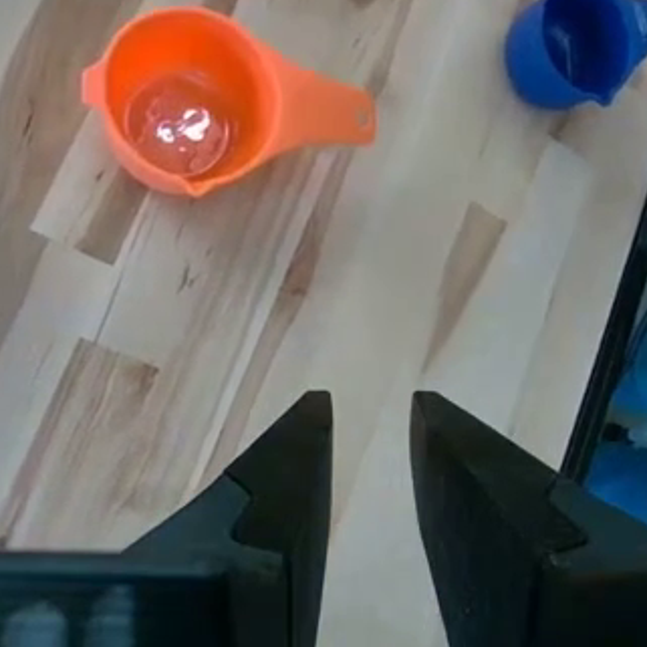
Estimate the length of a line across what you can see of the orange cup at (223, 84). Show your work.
Real size ≈ 7.9 cm
Edges: (200, 9), (250, 171)
Apparent size = √((250 - 200)² + (171 - 9)²) = 170 px
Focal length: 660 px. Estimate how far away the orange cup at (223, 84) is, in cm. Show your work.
Distance = focal length · real size / apparent size = 660 · 7.9 / 170 = 30.7 cm
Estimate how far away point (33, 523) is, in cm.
32.5
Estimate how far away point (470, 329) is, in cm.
41.9
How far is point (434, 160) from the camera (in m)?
0.41
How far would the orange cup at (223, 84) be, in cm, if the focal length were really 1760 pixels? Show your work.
Distance = focal length · real size / apparent size = 1760 · 7.9 / 170 = 81.8 cm
